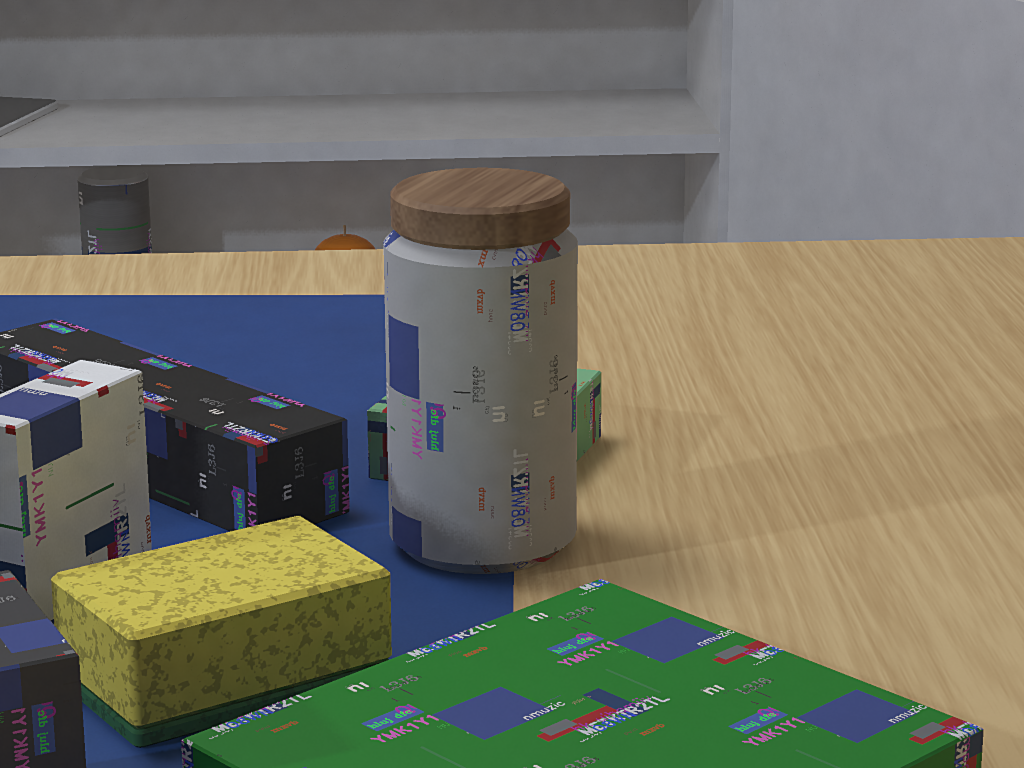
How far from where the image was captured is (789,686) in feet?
2.424

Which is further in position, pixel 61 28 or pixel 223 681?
pixel 61 28

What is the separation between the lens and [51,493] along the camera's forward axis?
814 mm

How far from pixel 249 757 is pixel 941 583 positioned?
29.4 cm

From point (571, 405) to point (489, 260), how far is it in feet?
0.227

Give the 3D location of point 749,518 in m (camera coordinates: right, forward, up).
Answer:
(0.091, 0.940, -0.051)

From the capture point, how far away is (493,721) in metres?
0.717

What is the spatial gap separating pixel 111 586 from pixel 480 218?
179 mm

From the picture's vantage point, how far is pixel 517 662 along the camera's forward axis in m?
0.756

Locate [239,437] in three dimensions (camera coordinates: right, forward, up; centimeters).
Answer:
(-10.1, 91.3, -2.0)

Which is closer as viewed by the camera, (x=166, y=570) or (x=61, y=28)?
(x=166, y=570)

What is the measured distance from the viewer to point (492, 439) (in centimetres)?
86.6

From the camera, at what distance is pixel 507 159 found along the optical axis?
95.98 inches

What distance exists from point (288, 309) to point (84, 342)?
19.6 cm

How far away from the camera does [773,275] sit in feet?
4.152

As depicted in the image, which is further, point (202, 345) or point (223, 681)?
point (202, 345)

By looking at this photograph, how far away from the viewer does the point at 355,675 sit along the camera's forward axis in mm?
747
